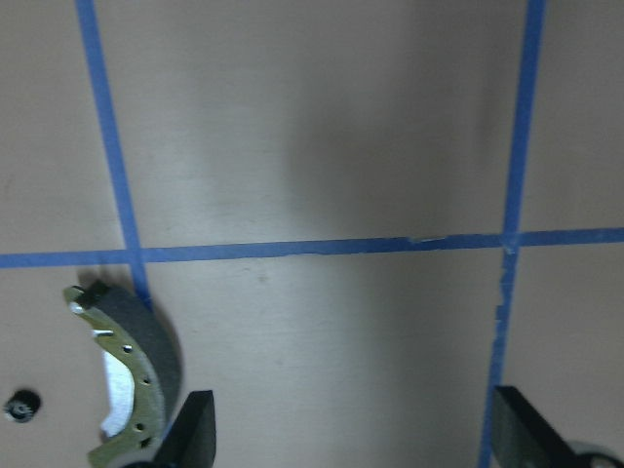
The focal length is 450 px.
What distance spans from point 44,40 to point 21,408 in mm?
254

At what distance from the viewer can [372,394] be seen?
328 mm

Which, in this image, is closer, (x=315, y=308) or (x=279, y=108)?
(x=279, y=108)

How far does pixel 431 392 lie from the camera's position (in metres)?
0.327

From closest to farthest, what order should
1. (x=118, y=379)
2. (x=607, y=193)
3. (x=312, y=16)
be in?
(x=312, y=16), (x=607, y=193), (x=118, y=379)

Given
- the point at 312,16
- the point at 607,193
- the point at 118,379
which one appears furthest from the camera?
the point at 118,379

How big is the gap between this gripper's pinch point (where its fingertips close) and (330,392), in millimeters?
177

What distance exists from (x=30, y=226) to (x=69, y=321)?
7.0cm

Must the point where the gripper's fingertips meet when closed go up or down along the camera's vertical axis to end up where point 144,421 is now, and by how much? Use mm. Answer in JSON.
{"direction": "down", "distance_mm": 71}

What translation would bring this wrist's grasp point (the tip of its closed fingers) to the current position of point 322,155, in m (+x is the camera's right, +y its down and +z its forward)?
(-0.008, -0.105, 0.108)

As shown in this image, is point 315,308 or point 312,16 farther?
point 315,308

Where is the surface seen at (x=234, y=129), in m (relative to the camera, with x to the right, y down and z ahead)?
(-0.047, -0.062, 0.263)

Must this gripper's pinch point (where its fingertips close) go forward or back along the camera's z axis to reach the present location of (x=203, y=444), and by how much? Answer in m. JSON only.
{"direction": "back", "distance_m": 0.028}

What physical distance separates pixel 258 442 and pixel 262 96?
0.253 metres

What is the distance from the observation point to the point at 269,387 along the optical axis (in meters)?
0.327

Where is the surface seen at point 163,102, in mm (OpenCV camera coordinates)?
(-86, -76, 258)

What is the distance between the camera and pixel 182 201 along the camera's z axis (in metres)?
0.279

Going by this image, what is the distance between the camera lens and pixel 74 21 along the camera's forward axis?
0.799ft

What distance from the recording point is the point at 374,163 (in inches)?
10.59

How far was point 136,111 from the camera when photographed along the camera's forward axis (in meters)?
0.260

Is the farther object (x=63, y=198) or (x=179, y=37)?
(x=63, y=198)

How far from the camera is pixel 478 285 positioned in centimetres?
29.6

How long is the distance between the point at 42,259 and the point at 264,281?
145mm

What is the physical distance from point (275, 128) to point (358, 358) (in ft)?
0.548

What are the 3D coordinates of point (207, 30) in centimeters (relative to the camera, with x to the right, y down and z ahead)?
(-5.8, -11.1, 24.4)

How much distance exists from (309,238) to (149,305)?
0.389 feet

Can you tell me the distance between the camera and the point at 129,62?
25.1cm
